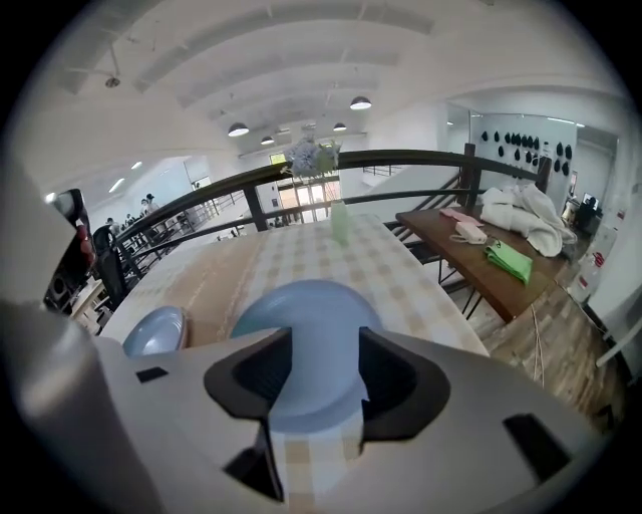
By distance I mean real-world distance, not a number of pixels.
The point at column 440, row 201 and the point at column 289, row 139 are 566 centimetres apart.
The estimated depth of the point at column 289, row 139 from the camera is 498 centimetres.
Between the point at column 260, row 129 and the point at column 217, row 340, the one lying at greater depth is the point at column 260, row 129.
From the viewpoint of this photo, the point at column 225, row 142 is 393 centimetres away.
In camera coordinates, the point at column 440, row 201 has a depth of 218 centimetres.
In camera coordinates, the point at column 285, row 232 has a depth of 60 centimetres.
Along the camera's viewing axis, the point at column 404, row 295 is 27 centimetres out.
